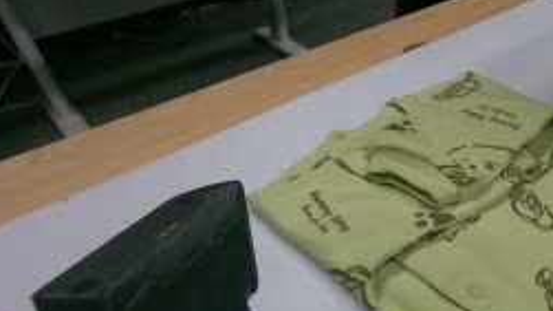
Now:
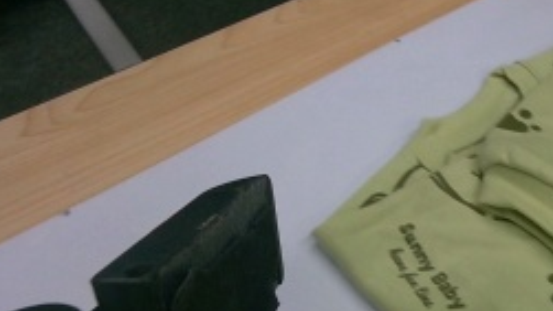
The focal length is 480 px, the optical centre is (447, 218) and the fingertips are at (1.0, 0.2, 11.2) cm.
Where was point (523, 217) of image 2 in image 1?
[397, 178]
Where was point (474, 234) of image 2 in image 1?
[363, 193]
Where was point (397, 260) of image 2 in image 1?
[307, 211]
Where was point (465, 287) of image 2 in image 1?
[352, 220]
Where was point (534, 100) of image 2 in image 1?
[414, 115]
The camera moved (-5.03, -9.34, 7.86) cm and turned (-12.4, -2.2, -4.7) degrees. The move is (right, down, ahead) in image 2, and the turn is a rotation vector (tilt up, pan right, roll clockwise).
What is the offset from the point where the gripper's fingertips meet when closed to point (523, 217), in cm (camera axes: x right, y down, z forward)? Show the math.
In image 1: (397, 178)
Lens distortion: small
Corrected for the turn = (397, 178) rotated by (12.4, 2.2, 4.7) degrees = (422, 67)
Disparity in y = 67 - 217 = -150 px
Pixels from centre = 67 - 218 = -151 px
Depth = (focal length · move down - pixels from centre · move ahead) / disparity = (480 · (-9.34) - (-151) · 7.86) / (-150) = (-4483.2 - (-1186.86)) / (-150) = -3296.34 / (-150) = 22.0 cm
Right of the camera = (x - centre x) · depth / focal length = (523 - 447) · 22.0 / 480 = 3.5 cm
Down from the camera = (y - centre y) · depth / focal length = (217 - 218) · 22.0 / 480 = 0.0 cm
From the fingertips = (right, down, depth) - fingertips = (3.5, 0.0, 22.0) - (1.0, 0.2, 11.2) = (2.5, -0.2, 10.8) cm
If I closed now, would that point be between the fingertips? no
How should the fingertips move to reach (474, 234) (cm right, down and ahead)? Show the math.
In image 1: (363, 193)
Lens distortion: small
Corrected for the turn = (363, 193) rotated by (12.4, 2.2, 4.7) degrees = (386, 80)
Disparity in y = 80 - 234 = -154 px
Pixels from centre = 80 - 218 = -138 px
Depth = (focal length · move down - pixels from centre · move ahead) / disparity = (480 · (-9.34) - (-138) · 7.86) / (-154) = (-4483.2 - (-1084.68)) / (-154) = -3398.52 / (-154) = 22.1 cm
Right of the camera = (x - centre x) · depth / focal length = (474 - 447) · 22.1 / 480 = 1.2 cm
Down from the camera = (y - centre y) · depth / focal length = (234 - 218) · 22.1 / 480 = 0.7 cm
From the fingertips = (right, down, depth) - fingertips = (1.2, 0.7, 22.1) - (1.0, 0.2, 11.2) = (0.2, 0.5, 10.9) cm
If I closed now, would that point be between the fingertips? no
